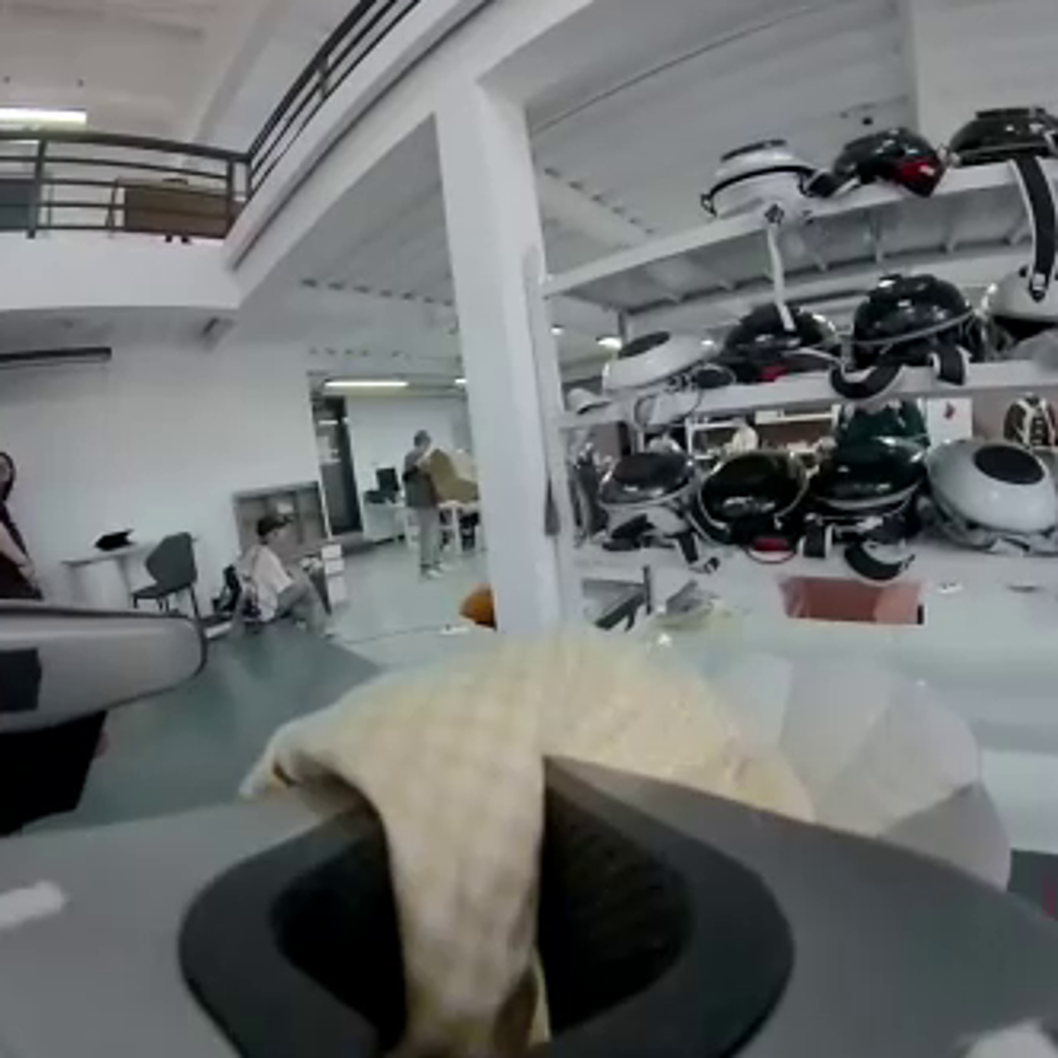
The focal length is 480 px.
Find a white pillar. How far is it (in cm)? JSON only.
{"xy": [482, 132], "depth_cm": 128.8}
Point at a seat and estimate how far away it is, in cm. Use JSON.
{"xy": [170, 562], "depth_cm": 302.5}
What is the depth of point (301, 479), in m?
4.53
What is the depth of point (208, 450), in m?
3.88
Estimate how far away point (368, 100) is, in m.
1.55
